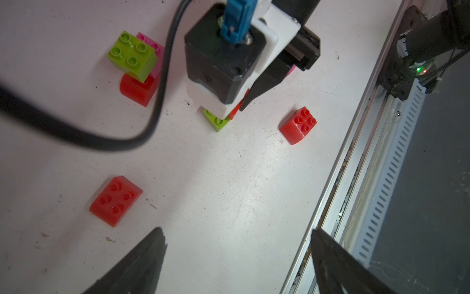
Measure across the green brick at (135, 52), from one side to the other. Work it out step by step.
True span ≈ 3.4 cm
Opposite edges: (123, 71), (142, 41)
Span in pixels = √((142 − 123)² + (71 − 41)²) = 36 px
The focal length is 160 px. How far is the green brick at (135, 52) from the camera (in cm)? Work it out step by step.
Depth = focal length × true span ÷ span in pixels = 160 × 3.4 ÷ 36 = 15.1 cm
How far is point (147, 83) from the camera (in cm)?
19.8
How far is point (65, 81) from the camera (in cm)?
19.4
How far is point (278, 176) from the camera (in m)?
0.251
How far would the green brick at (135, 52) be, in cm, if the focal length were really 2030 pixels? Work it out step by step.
Depth = focal length × true span ÷ span in pixels = 2030 × 3.4 ÷ 36 = 191.7 cm
